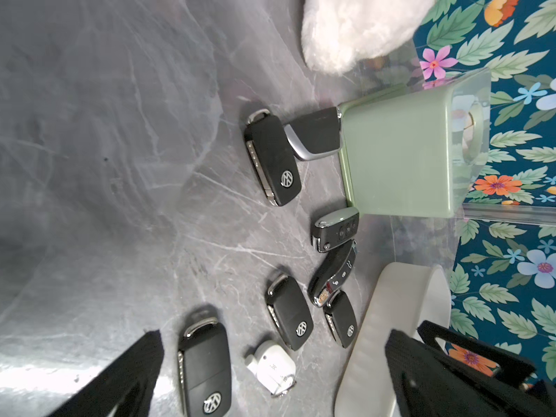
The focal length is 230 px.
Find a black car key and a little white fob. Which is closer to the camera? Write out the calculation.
Black car key: pixel (205, 372), depth ≈ 15.0 cm
Little white fob: pixel (272, 366), depth ≈ 19.4 cm
Comparison: 15.0 < 19.4
Closer: black car key
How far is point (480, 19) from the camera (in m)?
0.338
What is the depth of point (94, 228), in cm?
12.0
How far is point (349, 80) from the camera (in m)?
0.256
